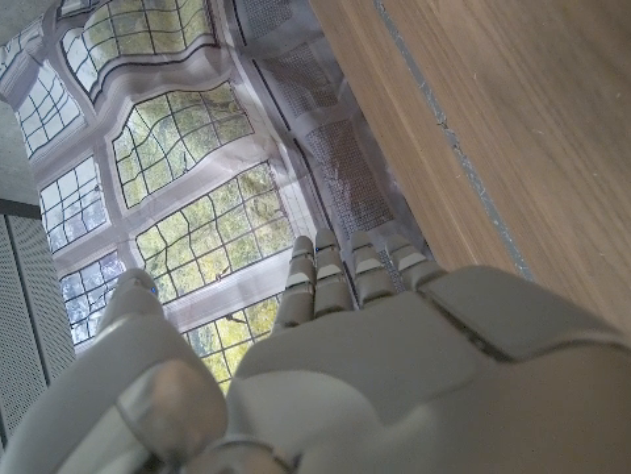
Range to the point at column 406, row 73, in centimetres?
35.6 centimetres
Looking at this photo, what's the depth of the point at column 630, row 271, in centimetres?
19.6 centimetres
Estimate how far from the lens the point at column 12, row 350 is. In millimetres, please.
1077 millimetres
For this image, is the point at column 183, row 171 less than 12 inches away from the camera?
no
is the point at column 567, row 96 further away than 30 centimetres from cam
no
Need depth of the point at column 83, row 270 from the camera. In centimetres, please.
65.3 centimetres
